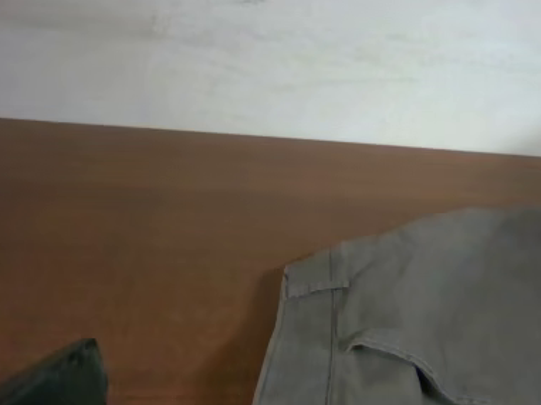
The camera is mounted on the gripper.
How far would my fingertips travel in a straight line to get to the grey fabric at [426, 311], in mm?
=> About 285 millimeters.
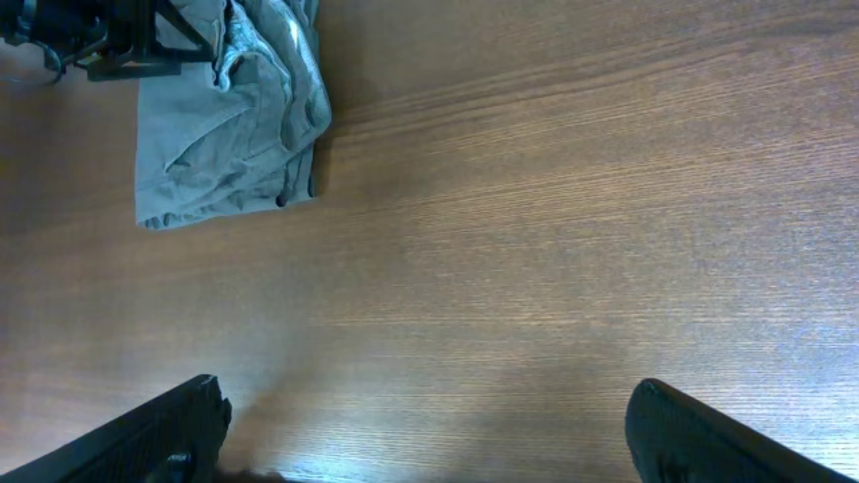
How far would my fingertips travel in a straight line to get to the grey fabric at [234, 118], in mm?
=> About 442 millimeters.
